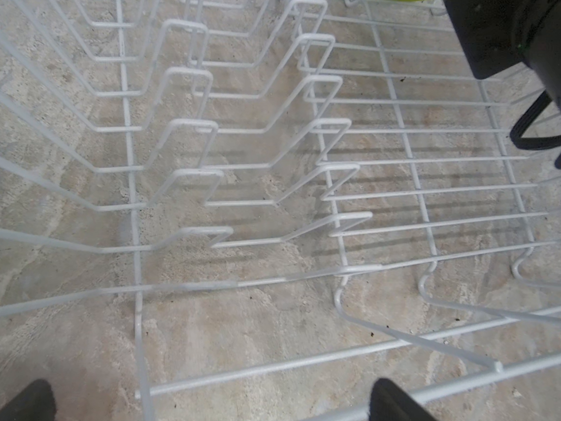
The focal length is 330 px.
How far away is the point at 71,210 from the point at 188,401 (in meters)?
0.14

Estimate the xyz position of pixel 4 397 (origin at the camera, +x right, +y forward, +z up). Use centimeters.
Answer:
(-15.8, 15.8, -10.1)

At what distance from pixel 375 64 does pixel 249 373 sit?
0.951ft

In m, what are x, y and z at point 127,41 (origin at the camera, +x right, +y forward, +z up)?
(-0.122, 0.240, 0.126)

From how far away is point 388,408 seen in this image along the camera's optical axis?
0.09 m

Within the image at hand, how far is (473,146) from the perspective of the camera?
372mm

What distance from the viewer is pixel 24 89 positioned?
198mm

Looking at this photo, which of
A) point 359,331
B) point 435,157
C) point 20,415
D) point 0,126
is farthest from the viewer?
point 435,157

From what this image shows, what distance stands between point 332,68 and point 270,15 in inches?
2.91

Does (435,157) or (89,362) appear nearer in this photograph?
(89,362)

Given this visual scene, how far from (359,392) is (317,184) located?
149 millimetres

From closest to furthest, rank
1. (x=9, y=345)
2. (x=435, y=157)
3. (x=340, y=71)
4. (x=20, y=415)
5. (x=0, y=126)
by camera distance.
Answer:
(x=20, y=415)
(x=9, y=345)
(x=0, y=126)
(x=340, y=71)
(x=435, y=157)

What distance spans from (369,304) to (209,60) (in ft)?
0.74

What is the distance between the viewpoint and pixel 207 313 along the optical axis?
220 mm

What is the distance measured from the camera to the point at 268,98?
284 millimetres

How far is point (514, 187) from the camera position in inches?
14.90

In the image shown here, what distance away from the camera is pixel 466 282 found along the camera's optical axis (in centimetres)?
32.4

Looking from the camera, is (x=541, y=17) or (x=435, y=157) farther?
(x=435, y=157)

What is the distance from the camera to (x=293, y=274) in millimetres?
254

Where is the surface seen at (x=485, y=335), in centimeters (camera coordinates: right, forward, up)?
(16.7, 31.9, -9.9)

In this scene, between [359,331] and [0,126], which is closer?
[0,126]

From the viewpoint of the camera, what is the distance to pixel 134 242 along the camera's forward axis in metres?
0.21

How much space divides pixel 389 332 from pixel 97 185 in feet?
0.73
